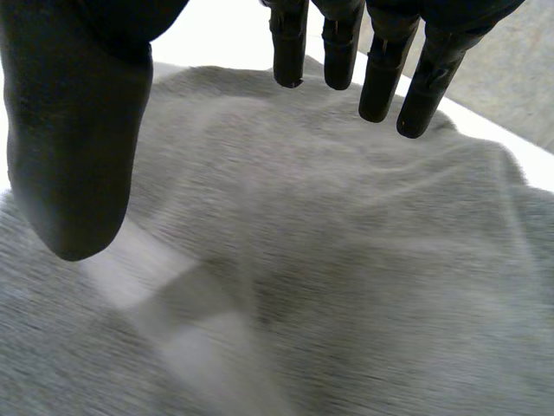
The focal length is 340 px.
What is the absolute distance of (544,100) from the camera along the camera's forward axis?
56.0 cm

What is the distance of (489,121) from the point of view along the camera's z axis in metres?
0.624

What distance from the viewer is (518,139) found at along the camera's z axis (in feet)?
1.908

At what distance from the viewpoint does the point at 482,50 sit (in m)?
0.625

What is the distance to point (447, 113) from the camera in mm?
592

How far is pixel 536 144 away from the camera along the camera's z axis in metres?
0.576

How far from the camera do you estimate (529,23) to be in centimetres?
56.1

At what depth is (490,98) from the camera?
62.6 centimetres
